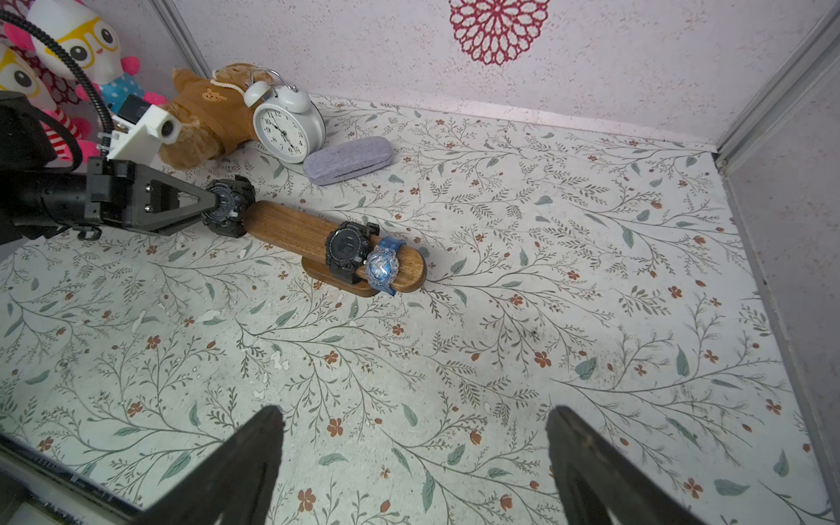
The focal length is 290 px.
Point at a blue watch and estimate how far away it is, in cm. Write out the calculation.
Position in the image: (383, 265)
Endpoints: (378, 289), (389, 236)
Size in the image = √((389 − 378)² + (289 − 236)²) = 54 px
Physical size ≈ 5.9 cm
Depth = focal length × physical size ÷ size in the image = 290 × 5.9 ÷ 54 = 31.7 cm
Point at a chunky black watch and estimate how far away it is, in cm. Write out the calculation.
Position in the image: (348, 241)
Endpoints: (336, 277), (357, 223)
Size in the image = √((357 − 336)² + (277 − 223)²) = 58 px
Physical size ≈ 6.5 cm
Depth = focal length × physical size ÷ size in the image = 290 × 6.5 ÷ 58 = 32.5 cm
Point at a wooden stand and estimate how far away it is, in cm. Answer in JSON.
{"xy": [278, 225], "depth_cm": 38.4}
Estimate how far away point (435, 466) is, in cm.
30.4
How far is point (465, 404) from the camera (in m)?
0.334
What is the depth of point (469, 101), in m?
0.647
